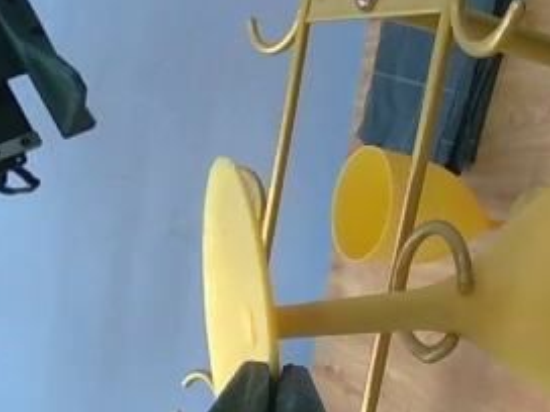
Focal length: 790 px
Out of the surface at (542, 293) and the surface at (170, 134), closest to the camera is the surface at (542, 293).
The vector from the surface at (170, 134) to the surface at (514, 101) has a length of 413 mm.
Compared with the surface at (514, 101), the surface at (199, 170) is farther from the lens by 270 mm.
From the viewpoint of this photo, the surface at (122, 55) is 902 mm away.
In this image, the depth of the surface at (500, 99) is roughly 695 mm.
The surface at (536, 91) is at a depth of 655 mm.
